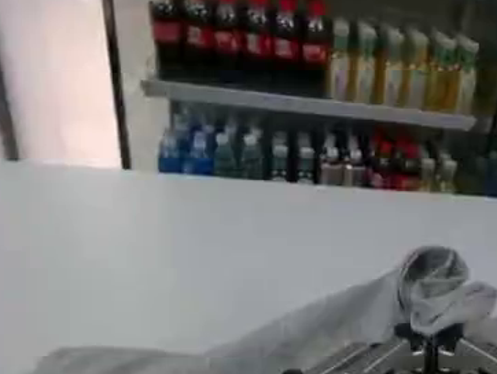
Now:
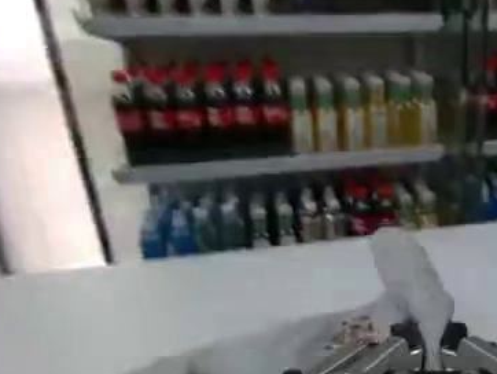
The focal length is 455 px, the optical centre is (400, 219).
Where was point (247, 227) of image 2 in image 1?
[267, 162]
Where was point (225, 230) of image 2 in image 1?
[245, 161]
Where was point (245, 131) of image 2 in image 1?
[280, 64]
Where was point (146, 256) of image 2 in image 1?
[161, 170]
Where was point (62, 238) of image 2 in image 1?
[75, 139]
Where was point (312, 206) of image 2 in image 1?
[334, 153]
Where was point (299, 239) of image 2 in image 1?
[317, 183]
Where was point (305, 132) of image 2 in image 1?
[341, 77]
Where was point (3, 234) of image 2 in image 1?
[16, 124]
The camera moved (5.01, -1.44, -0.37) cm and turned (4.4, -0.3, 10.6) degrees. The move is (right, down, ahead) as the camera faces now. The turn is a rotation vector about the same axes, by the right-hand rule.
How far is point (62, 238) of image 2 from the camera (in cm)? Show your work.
Same point in image 1: (75, 139)
Lens distortion: small
With the camera's turn undone = (75, 139) rotated by (-4.4, 0.3, -10.6) degrees = (74, 235)
Shift in x = 74 − 62 = 12 px
Pixels from centre = 74 − 400 = -326 px
Depth = (focal length × move right − pixels from centre × move ahead) / shift = (455 × 5.01 − (-326) × (-0.37)) / 12 = (2279.55 − 120.62) / 12 = 2158.93 / 12 = 179.9 cm
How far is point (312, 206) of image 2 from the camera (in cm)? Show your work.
Same point in image 1: (334, 153)
Lens distortion: small
With the camera's turn undone = (334, 153) rotated by (-4.4, 0.3, -10.6) degrees = (329, 201)
Shift in x = 329 − 312 = 17 px
Pixels from centre = 329 − 400 = -71 px
Depth = (focal length × move right − pixels from centre × move ahead) / shift = (455 × 5.01 − (-71) × (-0.37)) / 17 = (2279.55 − 26.27) / 17 = 2253.28 / 17 = 132.5 cm
